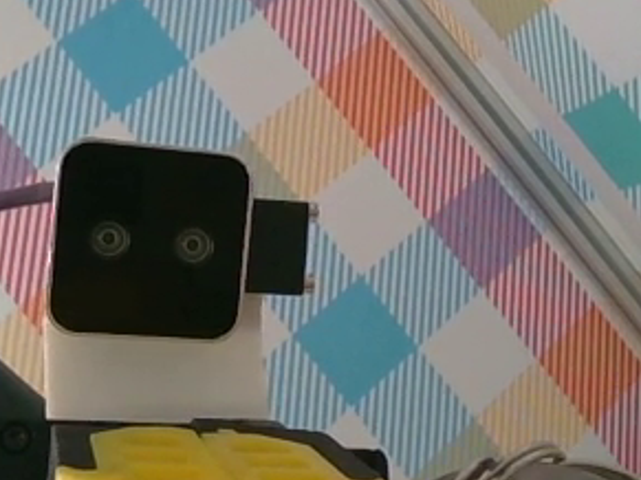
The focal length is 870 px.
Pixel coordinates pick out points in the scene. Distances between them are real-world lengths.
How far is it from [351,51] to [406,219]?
0.175m

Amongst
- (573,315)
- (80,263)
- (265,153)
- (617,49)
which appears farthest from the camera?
(573,315)

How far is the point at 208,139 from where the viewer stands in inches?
31.95

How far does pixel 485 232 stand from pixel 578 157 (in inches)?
4.51

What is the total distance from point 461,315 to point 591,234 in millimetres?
154

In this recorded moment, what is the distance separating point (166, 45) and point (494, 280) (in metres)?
0.392

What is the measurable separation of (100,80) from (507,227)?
1.382 feet

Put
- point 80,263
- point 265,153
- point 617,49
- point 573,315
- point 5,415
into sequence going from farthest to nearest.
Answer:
point 573,315, point 265,153, point 617,49, point 5,415, point 80,263

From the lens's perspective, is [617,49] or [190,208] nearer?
[190,208]

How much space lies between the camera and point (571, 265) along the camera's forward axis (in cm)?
88.2

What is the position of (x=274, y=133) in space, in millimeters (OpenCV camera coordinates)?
(-45, -103, 828)

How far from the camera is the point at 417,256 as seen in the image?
2.773 feet

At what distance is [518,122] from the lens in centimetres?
85.6

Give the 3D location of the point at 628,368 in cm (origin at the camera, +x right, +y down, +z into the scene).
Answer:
(31.0, 13.0, 88.5)

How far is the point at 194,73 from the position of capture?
2.680 feet

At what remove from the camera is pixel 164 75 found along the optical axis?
0.810m

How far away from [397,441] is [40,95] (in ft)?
1.508

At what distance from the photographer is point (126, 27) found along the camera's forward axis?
2.648 ft

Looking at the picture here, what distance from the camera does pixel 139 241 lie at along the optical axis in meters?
0.184

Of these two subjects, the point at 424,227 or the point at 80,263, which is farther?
the point at 424,227

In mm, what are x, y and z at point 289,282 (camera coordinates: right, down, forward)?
(-7, 10, 203)

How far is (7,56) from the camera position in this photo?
0.777m

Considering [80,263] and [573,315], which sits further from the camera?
[573,315]
